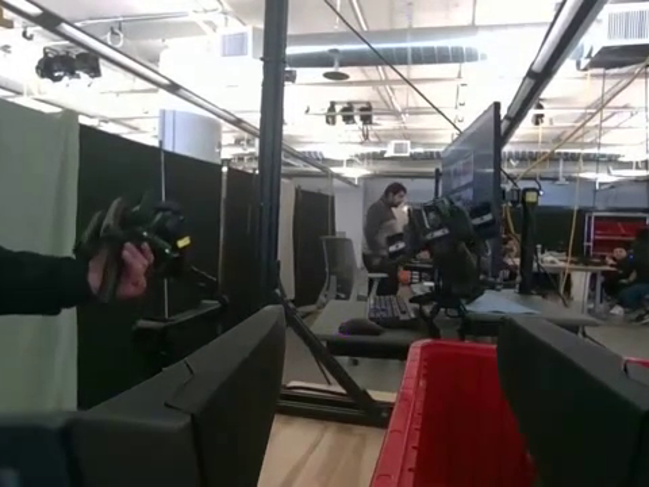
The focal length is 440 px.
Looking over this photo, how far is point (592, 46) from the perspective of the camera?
3.131 metres

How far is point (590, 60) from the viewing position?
127.87 inches

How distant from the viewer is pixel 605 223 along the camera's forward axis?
5.123m

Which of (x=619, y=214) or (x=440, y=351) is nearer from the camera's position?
(x=440, y=351)

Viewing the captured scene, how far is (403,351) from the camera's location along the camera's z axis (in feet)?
3.839

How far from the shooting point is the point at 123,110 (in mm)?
4246

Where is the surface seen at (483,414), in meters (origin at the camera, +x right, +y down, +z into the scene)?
(0.217, 0.233, 0.584)

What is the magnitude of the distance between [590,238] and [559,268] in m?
0.508

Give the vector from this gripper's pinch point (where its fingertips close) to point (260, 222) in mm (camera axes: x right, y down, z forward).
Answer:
(-136, -58, 729)

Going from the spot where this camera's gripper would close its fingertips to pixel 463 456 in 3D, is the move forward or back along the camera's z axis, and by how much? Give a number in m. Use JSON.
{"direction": "forward", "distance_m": 0.483}

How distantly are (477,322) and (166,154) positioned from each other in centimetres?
283.6

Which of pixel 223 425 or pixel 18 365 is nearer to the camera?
pixel 223 425

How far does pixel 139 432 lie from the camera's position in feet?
0.152

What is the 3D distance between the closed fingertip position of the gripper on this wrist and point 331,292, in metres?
3.669

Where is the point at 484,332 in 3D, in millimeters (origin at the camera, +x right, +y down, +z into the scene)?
(422, 233, 1129)

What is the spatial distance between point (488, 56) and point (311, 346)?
338.8 centimetres

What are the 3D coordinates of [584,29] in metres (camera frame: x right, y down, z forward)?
(1.490, -1.226, 2.417)

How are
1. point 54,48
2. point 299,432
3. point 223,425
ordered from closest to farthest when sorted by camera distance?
1. point 223,425
2. point 299,432
3. point 54,48

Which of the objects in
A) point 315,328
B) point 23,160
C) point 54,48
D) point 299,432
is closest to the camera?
point 299,432

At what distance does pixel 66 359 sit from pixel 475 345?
271.3cm

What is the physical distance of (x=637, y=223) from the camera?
5.033 metres

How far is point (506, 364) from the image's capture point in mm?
96

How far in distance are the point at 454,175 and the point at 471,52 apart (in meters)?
2.483

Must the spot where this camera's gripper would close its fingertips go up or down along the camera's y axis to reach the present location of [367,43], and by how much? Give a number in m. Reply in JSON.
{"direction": "up", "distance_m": 1.533}

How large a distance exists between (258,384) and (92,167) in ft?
9.975

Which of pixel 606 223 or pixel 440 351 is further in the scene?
pixel 606 223

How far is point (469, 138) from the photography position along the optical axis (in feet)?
4.176
